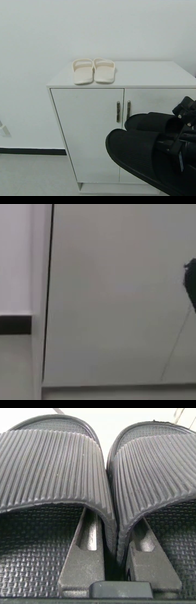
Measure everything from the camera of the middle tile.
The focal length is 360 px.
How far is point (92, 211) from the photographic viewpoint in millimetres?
400

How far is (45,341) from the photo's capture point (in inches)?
21.20

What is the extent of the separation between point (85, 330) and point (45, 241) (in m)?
0.177

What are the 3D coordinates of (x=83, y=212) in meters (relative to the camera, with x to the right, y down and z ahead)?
(-0.018, -0.101, 0.398)

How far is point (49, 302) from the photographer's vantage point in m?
0.482

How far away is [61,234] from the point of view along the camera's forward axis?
0.412 m

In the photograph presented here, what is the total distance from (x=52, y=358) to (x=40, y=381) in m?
0.067

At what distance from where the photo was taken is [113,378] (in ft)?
2.119

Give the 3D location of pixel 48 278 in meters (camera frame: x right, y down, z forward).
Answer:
(-0.065, -0.030, 0.455)

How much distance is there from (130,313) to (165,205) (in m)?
0.173

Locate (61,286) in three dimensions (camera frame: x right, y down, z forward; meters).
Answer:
(-0.050, -0.021, 0.466)

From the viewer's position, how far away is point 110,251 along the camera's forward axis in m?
0.445

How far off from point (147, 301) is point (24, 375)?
37.0 cm

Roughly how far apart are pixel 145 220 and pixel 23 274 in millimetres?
363

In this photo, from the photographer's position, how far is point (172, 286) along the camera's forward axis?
511 millimetres

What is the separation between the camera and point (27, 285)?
0.746 meters

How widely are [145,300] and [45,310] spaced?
141 mm

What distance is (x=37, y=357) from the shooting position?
600mm
